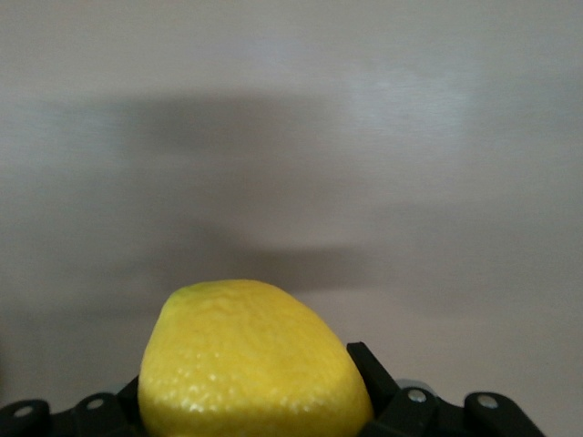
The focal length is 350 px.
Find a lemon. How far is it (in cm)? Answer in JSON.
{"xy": [241, 361], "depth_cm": 10.3}
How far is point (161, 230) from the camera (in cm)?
23.6
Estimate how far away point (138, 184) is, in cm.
22.9
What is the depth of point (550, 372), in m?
0.251
